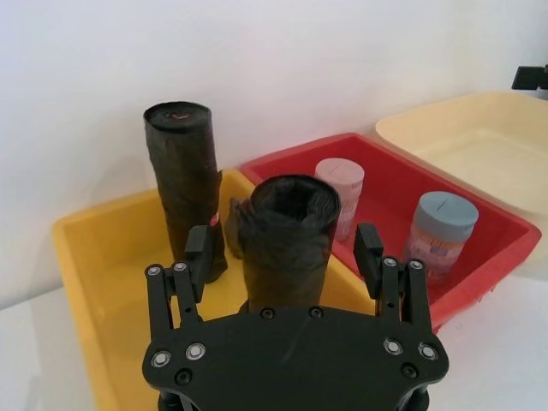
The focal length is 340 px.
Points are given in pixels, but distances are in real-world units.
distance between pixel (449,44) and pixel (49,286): 24 inches
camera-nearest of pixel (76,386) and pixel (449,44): pixel (76,386)
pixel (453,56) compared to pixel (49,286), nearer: pixel (49,286)
